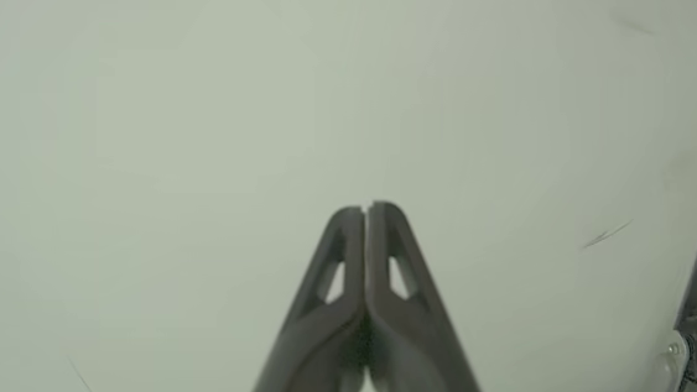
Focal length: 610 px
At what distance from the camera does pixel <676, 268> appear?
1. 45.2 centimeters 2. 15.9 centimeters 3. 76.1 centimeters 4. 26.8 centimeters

3

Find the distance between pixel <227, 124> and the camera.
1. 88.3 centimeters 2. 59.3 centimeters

2

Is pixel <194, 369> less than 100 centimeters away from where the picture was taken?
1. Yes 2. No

1

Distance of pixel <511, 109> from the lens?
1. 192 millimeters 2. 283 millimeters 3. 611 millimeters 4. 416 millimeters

3

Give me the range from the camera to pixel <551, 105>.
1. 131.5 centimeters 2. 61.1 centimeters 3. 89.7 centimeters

2

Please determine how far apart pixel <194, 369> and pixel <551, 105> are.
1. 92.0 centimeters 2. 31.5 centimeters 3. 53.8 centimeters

3

